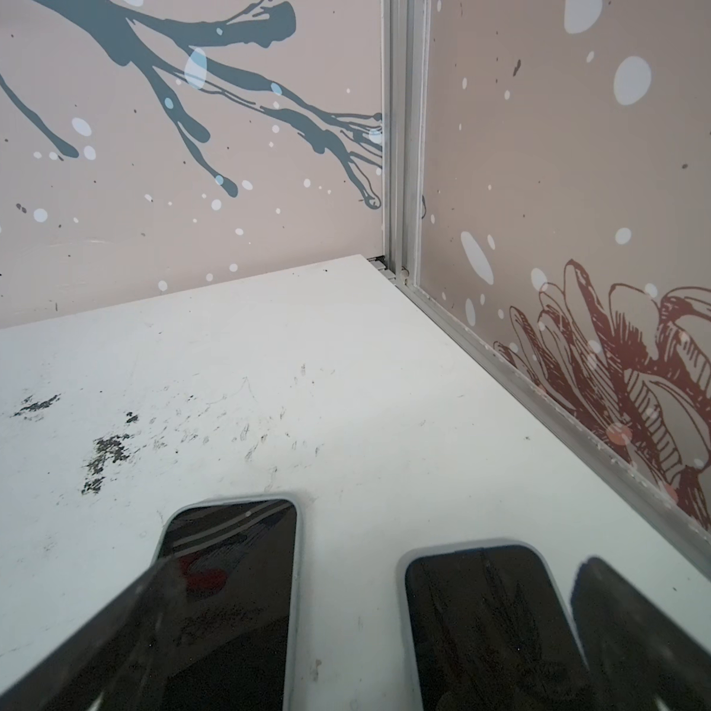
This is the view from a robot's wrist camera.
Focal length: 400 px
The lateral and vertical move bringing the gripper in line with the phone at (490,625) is 51 millimeters to the right and 97 millimeters down.
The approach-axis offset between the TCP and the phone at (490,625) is 46 millimeters.
